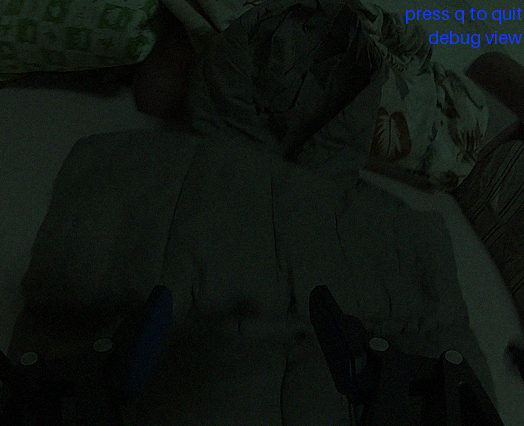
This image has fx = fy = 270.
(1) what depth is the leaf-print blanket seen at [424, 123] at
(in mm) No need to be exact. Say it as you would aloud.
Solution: Four hundred seventy-six millimetres.
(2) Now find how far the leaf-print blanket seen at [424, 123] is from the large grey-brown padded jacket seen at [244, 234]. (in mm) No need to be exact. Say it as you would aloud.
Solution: Five hundred four millimetres.
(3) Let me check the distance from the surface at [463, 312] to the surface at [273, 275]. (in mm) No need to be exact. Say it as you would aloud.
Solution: Three hundred two millimetres.
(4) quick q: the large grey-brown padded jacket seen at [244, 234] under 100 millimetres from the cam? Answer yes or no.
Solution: No.
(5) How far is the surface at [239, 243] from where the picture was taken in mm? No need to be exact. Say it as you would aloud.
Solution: One hundred seventy-seven millimetres.
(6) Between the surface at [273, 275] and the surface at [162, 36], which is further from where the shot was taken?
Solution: The surface at [162, 36].
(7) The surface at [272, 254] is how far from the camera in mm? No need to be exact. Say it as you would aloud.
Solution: One hundred eighty-four millimetres.
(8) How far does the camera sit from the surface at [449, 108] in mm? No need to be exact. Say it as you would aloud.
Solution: Five hundred seventy-two millimetres.
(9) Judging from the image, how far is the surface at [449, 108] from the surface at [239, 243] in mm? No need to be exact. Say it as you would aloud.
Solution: Seven hundred thirty millimetres.
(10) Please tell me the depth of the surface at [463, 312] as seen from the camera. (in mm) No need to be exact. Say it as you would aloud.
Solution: Two hundred seventy-five millimetres.
